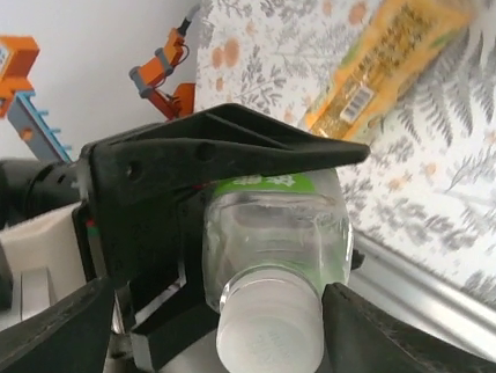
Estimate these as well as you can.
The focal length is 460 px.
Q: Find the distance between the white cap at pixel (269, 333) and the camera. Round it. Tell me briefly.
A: Estimated at 13 centimeters.
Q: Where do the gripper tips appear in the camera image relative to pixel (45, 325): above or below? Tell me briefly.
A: The gripper tips appear above pixel (45, 325) in the camera image.
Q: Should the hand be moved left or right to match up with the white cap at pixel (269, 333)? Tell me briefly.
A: Hmm, right.
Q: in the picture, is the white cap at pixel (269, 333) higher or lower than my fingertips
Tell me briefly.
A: The white cap at pixel (269, 333) is lower in the picture.
